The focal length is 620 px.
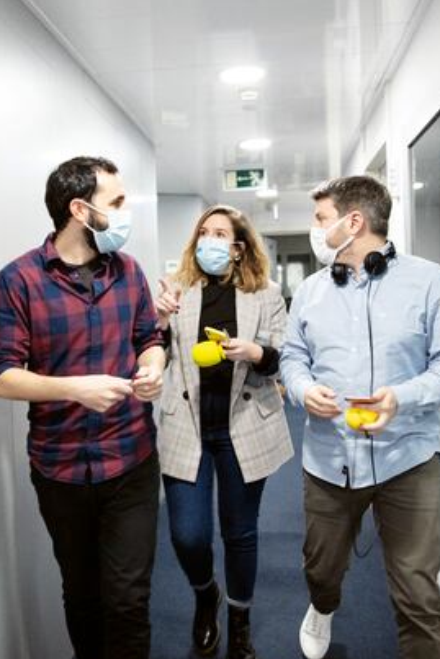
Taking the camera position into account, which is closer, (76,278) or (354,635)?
(76,278)

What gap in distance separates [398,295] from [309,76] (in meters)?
2.25

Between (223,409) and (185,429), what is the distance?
0.16 metres

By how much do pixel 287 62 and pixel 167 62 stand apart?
2.24 feet

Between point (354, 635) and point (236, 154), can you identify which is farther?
point (236, 154)

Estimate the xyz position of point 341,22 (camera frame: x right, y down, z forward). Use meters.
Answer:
(0.56, -1.44, 2.91)

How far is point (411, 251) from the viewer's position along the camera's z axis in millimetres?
3093

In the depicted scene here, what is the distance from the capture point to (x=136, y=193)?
4207mm

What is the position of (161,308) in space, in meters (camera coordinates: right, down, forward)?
(-0.22, -0.08, 2.29)

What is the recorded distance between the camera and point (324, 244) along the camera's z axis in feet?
7.20

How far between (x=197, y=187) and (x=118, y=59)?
4.95 m

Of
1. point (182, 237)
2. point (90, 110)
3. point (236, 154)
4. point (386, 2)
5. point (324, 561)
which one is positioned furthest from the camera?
point (182, 237)

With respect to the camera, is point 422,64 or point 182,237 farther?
point 182,237

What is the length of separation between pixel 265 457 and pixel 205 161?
15.0ft

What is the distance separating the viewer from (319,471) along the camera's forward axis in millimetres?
2123

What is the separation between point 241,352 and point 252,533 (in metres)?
0.73

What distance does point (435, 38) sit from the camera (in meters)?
2.59

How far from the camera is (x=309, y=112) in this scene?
4.58m

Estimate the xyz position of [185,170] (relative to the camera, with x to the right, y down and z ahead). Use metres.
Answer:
(-0.38, -1.75, 6.78)

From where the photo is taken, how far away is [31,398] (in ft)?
5.42

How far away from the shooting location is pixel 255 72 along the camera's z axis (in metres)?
3.65

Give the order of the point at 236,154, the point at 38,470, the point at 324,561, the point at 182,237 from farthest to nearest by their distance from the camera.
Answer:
the point at 182,237 → the point at 236,154 → the point at 324,561 → the point at 38,470

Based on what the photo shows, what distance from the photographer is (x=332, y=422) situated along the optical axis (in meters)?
2.07
